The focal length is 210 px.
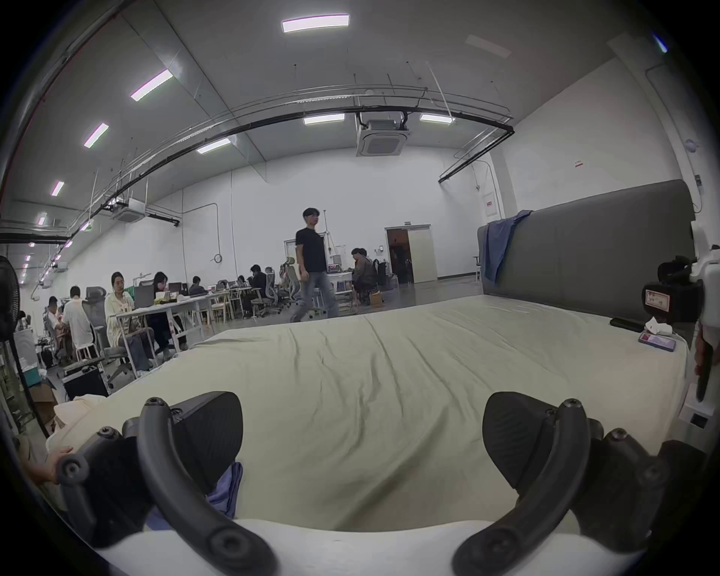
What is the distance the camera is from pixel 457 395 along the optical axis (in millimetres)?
408

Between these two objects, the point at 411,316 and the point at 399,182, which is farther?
the point at 399,182

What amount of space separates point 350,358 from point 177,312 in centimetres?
169.7

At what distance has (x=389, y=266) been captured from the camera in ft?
23.593

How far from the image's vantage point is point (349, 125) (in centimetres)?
539.4

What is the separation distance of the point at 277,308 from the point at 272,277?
77.5cm

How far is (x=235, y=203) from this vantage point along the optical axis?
21.664 feet

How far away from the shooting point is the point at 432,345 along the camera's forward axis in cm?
72.1

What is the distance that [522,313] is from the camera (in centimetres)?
83.2

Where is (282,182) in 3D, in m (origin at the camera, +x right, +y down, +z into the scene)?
(-2.767, -3.798, 6.716)

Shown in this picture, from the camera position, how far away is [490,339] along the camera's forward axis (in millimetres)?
658

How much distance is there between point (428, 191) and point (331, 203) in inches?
141.15

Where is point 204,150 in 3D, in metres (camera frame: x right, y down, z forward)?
(-4.746, -4.201, 4.433)

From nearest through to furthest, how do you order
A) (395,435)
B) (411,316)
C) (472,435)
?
1. (472,435)
2. (395,435)
3. (411,316)

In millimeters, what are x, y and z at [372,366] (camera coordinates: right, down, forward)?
(36, 240, 626)

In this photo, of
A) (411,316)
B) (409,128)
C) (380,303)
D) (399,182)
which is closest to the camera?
(411,316)

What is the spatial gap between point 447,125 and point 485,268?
692.8 centimetres

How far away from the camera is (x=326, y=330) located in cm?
110.4

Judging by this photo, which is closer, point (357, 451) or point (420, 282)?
point (357, 451)

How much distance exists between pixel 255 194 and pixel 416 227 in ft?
19.517

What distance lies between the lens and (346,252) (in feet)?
23.323

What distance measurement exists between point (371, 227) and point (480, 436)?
724.6 centimetres

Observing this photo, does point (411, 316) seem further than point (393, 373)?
Yes
